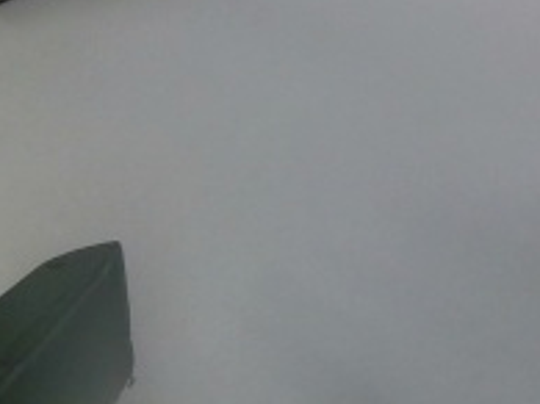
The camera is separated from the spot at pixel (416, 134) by 226 mm.
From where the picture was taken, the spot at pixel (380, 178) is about 213 mm away.
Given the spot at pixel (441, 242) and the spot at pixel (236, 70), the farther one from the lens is the spot at pixel (236, 70).
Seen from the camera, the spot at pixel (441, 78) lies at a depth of 249 mm.
